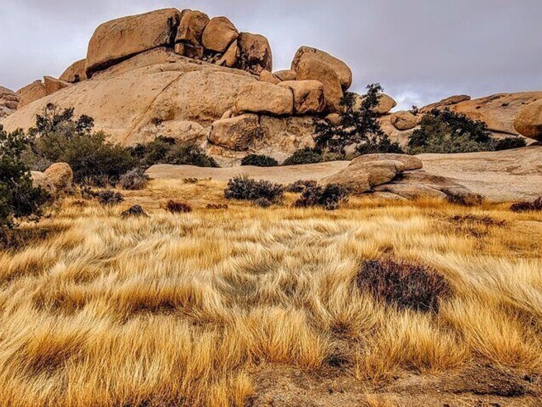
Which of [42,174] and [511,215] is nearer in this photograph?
[511,215]

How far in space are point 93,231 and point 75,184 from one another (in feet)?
28.5

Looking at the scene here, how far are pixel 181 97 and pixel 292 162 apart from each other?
1865cm

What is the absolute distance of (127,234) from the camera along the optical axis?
4833mm

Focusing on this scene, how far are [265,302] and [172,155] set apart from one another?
23903 millimetres

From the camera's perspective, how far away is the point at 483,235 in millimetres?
4761

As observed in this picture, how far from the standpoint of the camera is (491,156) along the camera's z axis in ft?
46.3

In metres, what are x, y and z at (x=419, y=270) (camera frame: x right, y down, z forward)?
(1.52, 0.68, 2.93)

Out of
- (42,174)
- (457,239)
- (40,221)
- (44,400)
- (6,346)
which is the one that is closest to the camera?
(44,400)

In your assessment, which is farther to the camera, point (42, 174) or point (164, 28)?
point (164, 28)

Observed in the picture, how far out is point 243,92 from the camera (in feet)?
102

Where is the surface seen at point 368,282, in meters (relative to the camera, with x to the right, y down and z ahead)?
(0.95, 0.77, 2.80)

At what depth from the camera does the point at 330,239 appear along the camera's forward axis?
4.63 metres

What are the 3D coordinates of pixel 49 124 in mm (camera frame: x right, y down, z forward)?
(-21694, -7682, 29168)

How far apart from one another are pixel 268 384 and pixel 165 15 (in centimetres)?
5088

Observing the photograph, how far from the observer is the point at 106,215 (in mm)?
6611

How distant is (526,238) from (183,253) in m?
5.21

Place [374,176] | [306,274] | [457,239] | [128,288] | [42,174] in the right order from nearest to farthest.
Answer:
[128,288] → [306,274] → [457,239] → [42,174] → [374,176]

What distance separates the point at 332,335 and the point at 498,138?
3482 centimetres

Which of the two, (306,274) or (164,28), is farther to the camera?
(164,28)

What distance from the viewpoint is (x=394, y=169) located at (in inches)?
421

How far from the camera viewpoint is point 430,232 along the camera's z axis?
4.96 meters

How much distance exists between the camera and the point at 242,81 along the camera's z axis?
35.2m
